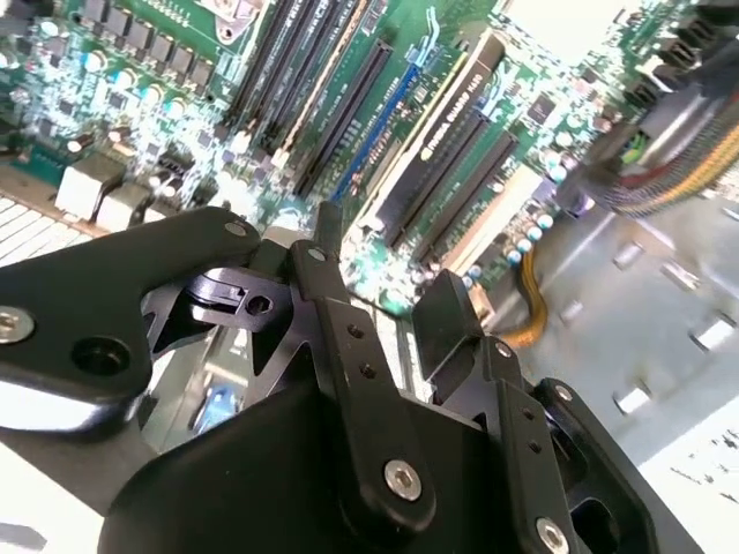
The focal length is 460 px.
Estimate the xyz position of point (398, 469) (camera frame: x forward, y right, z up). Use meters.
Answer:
(0.065, 0.004, -0.027)

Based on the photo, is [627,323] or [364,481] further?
[627,323]

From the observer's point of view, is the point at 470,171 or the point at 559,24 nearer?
the point at 559,24

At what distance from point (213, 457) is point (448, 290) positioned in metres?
0.09

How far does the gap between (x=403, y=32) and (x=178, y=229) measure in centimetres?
17.5

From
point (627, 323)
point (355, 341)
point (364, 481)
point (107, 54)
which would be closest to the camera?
point (364, 481)

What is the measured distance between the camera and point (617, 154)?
0.22m

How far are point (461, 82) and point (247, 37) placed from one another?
0.12m

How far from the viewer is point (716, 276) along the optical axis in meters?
0.17

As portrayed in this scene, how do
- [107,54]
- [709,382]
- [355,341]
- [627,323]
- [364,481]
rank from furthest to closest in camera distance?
[107,54] > [627,323] > [709,382] > [355,341] > [364,481]

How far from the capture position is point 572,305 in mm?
236

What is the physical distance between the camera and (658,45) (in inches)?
8.81

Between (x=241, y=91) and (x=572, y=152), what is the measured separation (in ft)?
0.58

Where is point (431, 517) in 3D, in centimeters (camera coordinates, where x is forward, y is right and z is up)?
(6.1, 0.8, -3.2)

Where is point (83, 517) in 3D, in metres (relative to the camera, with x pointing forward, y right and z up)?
(0.054, -0.034, -0.029)

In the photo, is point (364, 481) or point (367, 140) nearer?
point (364, 481)

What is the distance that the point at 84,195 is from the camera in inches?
8.97

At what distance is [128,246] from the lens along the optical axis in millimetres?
82

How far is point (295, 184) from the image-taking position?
0.26 m

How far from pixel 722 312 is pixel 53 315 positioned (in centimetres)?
20.3

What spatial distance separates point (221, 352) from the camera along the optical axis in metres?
0.19

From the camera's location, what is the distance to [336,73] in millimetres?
228

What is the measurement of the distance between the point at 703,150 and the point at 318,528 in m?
0.20
